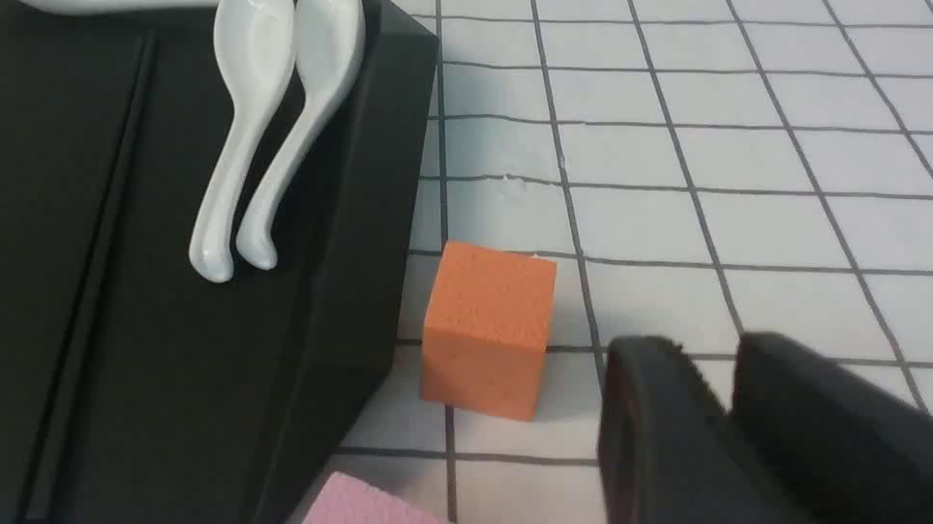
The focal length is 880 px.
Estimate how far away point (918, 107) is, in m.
0.370
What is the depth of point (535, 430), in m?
0.261
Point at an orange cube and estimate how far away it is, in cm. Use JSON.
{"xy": [486, 325], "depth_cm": 24.2}
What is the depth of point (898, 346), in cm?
28.5
